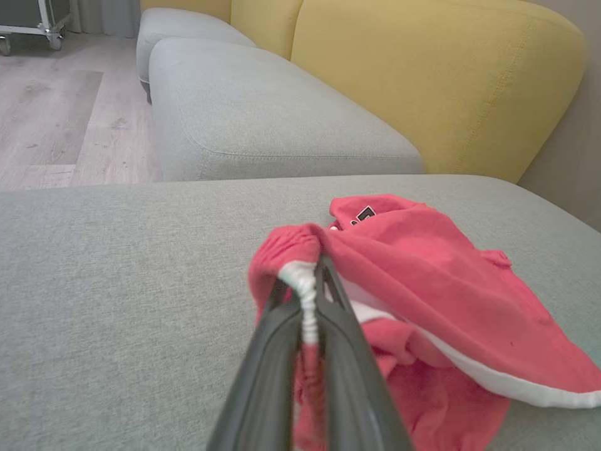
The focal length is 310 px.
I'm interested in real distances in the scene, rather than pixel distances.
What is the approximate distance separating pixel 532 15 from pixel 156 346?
0.863 m

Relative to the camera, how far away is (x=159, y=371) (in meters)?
0.171

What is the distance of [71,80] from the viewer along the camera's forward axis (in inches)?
64.52

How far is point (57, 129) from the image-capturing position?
119.2 cm

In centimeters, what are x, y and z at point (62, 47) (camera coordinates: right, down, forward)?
(-164.8, -123.9, 212.8)

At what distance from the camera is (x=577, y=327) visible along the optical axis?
27.2 cm

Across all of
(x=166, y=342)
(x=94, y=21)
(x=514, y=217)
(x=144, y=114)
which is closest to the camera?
(x=166, y=342)

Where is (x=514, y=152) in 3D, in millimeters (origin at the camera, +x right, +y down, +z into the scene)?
(539, -184, 757)

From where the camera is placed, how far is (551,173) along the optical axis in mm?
811

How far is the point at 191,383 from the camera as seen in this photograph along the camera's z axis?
0.555ft

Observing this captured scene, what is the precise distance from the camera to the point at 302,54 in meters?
1.398

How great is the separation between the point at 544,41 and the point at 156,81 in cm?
101.3

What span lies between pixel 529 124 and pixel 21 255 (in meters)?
0.935

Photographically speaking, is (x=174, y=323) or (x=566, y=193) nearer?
(x=174, y=323)

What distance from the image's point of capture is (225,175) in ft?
1.789

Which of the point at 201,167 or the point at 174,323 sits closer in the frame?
the point at 174,323

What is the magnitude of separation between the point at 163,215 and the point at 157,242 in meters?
0.044

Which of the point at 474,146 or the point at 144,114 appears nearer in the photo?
the point at 474,146

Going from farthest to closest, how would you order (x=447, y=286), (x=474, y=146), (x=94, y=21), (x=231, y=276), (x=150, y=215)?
(x=94, y=21), (x=474, y=146), (x=150, y=215), (x=231, y=276), (x=447, y=286)

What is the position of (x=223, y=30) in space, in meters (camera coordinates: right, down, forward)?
(-0.422, -1.071, 1.713)

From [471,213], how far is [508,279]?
0.163 meters

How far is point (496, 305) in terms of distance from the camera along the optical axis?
19.3 centimetres

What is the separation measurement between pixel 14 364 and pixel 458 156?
83.1 centimetres
